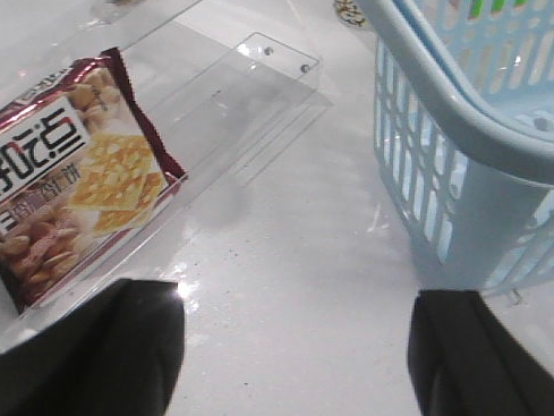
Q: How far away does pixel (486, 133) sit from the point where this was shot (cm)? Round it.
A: Depth: 23 cm.
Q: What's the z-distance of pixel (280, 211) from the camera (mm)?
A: The depth is 446 mm.
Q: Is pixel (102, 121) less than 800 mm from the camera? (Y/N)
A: Y.
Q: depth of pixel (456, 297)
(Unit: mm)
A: That's 106 mm.
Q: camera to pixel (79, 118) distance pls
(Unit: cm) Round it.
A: Roughly 36 cm from the viewpoint.
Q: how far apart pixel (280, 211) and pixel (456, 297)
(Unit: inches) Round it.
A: They're about 13 in apart.
